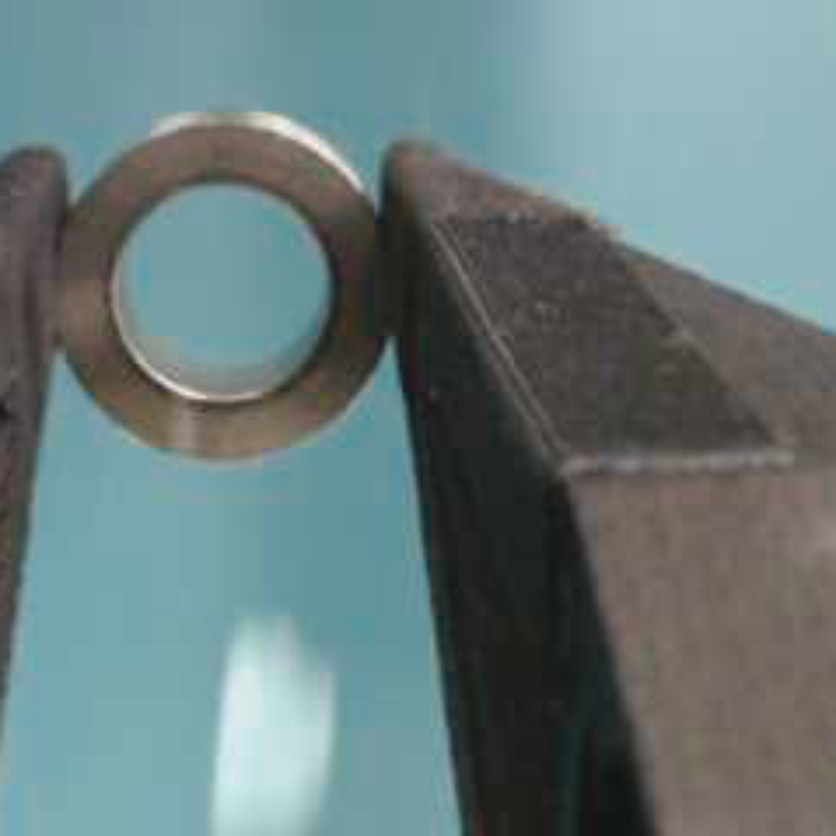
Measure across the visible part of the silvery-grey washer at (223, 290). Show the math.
True size ~ 2.4 cm
Endpoints: (223, 113), (223, 456)
Size in the image = 456 - 113 = 343 px
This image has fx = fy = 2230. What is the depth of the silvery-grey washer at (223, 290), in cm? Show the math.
Distance from the camera = focal length * true size / size in the image = 2230 * 2.4 / 343 = 15.6 cm
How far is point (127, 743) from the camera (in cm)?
24.1
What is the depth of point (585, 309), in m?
0.109
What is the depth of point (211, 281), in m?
0.256
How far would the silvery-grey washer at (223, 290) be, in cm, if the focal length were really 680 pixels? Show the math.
Distance from the camera = focal length * true size / size in the image = 680 * 2.4 / 343 = 4.8 cm
